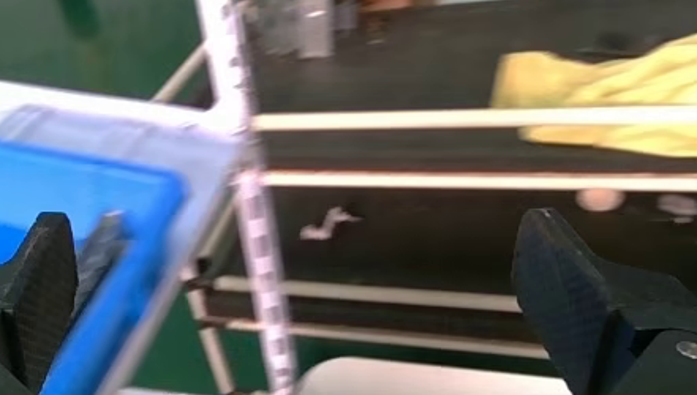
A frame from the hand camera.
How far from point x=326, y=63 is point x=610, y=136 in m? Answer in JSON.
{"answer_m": 0.64}
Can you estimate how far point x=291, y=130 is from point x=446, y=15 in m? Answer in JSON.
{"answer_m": 0.61}
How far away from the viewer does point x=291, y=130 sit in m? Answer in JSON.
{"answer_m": 1.25}
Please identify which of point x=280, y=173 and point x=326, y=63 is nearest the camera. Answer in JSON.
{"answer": "point x=280, y=173"}
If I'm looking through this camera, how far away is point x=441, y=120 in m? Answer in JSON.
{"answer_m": 1.15}
